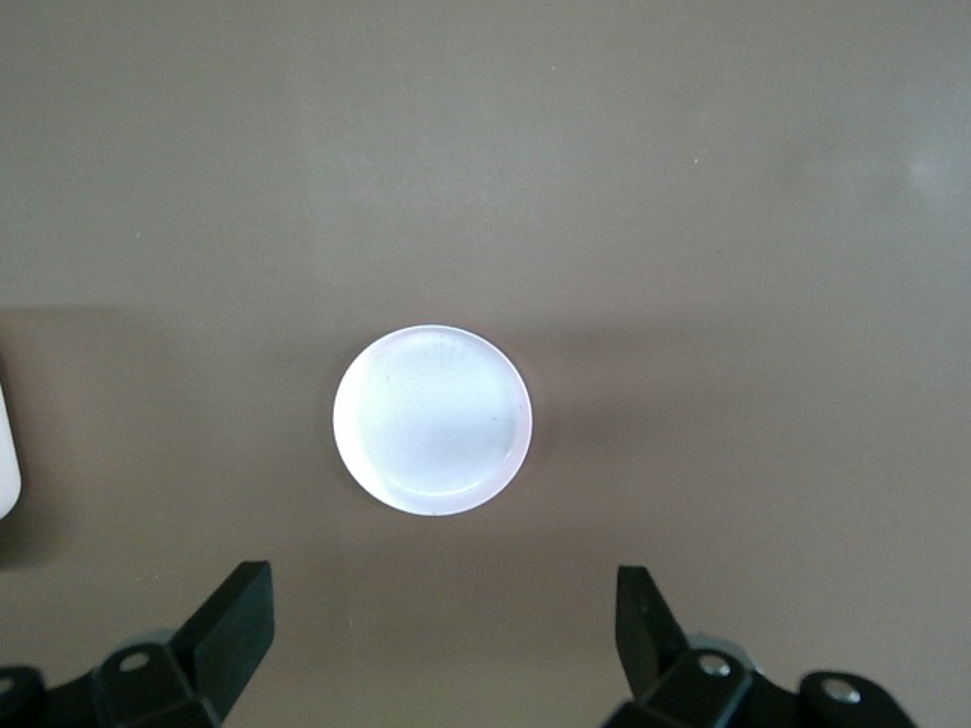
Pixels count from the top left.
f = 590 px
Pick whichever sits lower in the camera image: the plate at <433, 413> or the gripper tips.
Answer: the gripper tips
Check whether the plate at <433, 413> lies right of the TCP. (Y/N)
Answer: N
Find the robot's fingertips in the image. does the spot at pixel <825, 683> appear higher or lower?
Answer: lower
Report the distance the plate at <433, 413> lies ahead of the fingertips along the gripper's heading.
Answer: 39.7 cm
